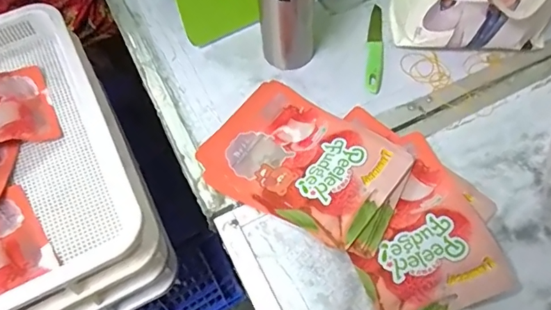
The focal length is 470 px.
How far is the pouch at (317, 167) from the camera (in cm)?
60.5
